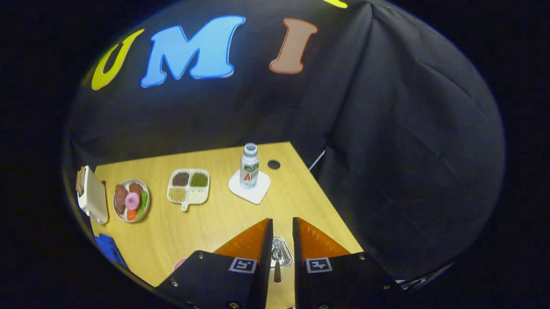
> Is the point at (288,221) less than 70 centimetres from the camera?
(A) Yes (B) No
A
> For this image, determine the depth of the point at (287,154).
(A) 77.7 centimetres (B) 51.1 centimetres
A
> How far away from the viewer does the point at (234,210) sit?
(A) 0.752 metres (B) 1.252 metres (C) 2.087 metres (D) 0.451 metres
D
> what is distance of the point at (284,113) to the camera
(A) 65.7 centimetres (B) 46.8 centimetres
A
